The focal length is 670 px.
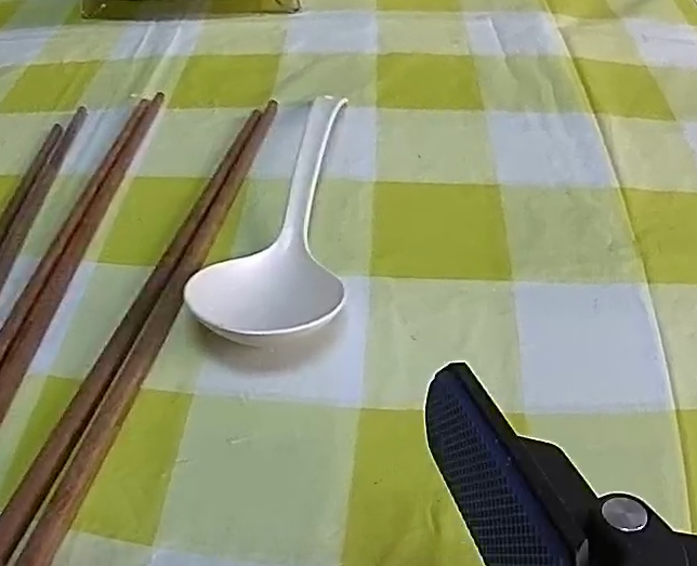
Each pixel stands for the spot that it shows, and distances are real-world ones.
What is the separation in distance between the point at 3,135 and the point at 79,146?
0.056m

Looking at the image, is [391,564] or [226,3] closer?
[391,564]

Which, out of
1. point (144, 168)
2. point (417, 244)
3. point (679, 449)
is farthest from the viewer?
point (144, 168)

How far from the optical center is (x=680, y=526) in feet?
0.620

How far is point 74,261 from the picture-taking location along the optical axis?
0.858 feet

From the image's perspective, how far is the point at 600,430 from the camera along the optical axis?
214mm

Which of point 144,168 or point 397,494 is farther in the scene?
point 144,168

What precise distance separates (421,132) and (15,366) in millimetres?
214

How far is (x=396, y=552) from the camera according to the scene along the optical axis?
0.189m

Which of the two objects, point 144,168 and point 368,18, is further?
point 368,18

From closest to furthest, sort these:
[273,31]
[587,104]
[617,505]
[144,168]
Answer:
[617,505]
[144,168]
[587,104]
[273,31]

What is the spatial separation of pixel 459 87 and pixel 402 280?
14.2cm

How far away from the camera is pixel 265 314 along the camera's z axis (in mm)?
240

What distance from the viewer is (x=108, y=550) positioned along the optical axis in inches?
7.32

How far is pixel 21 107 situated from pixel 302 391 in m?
0.258

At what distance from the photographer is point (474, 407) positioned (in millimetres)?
113

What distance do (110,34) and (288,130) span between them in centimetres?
17.7

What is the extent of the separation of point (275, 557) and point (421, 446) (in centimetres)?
5.8

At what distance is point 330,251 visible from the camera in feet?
0.886

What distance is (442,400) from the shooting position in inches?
4.85

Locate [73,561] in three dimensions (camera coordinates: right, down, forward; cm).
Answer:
(-8.0, 8.9, 18.2)

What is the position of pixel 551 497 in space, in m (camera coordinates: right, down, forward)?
(0.030, 0.031, 0.090)

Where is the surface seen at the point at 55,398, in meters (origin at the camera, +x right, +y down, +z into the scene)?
(-0.103, 0.044, 0.221)
